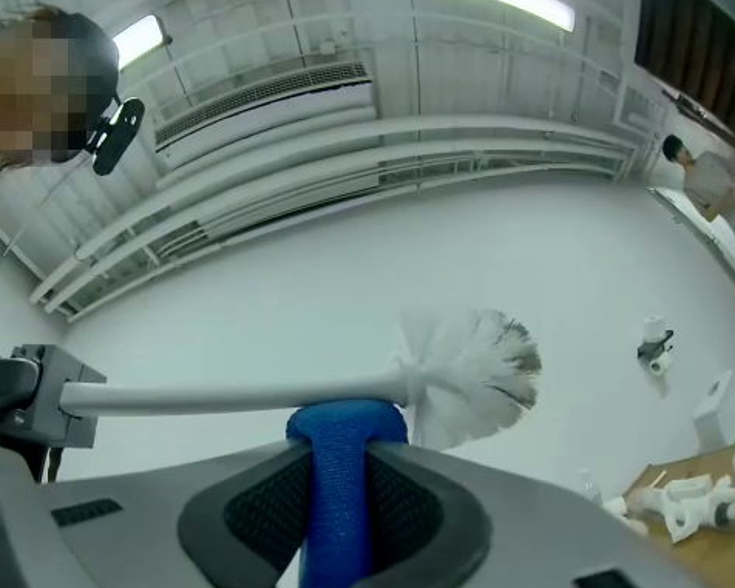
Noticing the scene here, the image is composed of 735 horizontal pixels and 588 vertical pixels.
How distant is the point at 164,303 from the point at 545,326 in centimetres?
208.6

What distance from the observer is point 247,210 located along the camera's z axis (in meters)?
1.370

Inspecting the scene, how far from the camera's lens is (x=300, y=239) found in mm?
1398

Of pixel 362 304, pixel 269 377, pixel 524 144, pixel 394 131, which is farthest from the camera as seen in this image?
pixel 524 144

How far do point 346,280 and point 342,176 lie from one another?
0.742m

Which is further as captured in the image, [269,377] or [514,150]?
[514,150]

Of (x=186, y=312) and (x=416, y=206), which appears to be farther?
(x=416, y=206)

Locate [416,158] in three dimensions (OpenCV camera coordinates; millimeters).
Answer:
(331, -903, 1459)

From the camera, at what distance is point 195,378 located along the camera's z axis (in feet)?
2.708

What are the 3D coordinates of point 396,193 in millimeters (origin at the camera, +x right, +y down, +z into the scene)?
(187, -641, 1455)

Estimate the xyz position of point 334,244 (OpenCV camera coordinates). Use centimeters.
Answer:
(-18.8, -28.7, 132.9)

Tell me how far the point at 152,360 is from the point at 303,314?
89.6cm

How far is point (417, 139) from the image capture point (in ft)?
5.109

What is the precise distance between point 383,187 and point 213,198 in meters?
1.079

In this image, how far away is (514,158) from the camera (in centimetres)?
160.5

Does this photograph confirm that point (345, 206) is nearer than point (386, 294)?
No

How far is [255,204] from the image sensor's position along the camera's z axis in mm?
1361

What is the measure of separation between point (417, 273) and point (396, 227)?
40.6 cm

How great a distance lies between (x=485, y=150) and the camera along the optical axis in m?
1.508

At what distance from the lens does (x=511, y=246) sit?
1.191 meters

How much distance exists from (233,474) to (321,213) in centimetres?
149.3

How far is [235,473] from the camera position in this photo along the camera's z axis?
55 millimetres

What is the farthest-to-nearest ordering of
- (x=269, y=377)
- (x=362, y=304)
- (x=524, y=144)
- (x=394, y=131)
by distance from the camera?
(x=524, y=144) → (x=394, y=131) → (x=362, y=304) → (x=269, y=377)
